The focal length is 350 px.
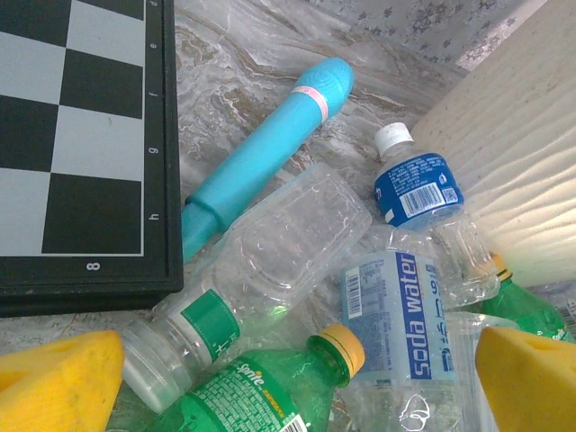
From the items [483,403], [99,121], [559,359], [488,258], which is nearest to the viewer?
[559,359]

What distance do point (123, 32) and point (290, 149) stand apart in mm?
129

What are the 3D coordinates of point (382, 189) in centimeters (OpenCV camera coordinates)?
(7.6, -2.3, 29.5)

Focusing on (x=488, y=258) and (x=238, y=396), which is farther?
(x=488, y=258)

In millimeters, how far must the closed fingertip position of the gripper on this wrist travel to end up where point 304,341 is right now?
150

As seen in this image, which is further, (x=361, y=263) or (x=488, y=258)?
(x=488, y=258)

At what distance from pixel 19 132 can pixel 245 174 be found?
0.118 meters

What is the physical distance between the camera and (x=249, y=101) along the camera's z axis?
30.0cm

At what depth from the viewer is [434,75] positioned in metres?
0.490

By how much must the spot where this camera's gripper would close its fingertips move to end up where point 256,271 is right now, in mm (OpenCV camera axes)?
(-20, -7, 85)

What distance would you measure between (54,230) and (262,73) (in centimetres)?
23.0

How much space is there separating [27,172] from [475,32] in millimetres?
581

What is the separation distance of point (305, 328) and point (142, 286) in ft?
0.386

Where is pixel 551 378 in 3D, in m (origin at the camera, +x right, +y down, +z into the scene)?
(0.048, 0.030, 0.065)

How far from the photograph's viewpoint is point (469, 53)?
54.5 cm

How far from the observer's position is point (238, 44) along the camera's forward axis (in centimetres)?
32.2

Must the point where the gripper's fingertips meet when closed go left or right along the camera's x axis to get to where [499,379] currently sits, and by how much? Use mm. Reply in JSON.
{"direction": "right", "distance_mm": 47}

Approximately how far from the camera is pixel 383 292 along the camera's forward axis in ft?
0.716

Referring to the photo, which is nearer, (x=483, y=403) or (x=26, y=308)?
(x=26, y=308)

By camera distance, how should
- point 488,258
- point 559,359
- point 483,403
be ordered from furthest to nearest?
point 488,258 → point 483,403 → point 559,359

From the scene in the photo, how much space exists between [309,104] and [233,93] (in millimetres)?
67

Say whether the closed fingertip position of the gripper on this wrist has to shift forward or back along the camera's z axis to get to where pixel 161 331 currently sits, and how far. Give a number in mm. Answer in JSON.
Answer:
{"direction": "forward", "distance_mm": 61}

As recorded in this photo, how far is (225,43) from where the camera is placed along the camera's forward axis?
0.315 metres

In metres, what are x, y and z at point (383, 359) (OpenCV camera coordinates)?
(0.053, 0.083, 0.205)

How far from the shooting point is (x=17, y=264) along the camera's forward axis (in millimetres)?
143

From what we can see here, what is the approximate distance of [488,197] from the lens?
0.949 ft

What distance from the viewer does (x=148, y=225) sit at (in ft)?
0.575
